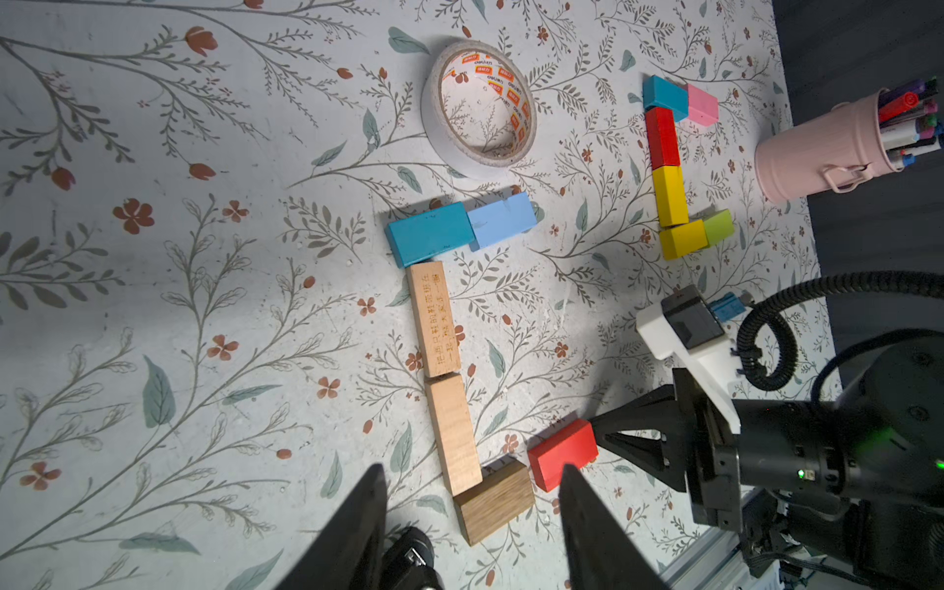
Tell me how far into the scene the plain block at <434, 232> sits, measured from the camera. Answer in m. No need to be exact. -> 0.23m.
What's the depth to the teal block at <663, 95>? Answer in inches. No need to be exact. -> 14in.
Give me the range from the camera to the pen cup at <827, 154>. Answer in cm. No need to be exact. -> 40cm.
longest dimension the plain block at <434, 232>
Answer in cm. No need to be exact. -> 6cm.
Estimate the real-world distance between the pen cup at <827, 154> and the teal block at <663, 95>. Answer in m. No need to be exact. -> 0.23m.
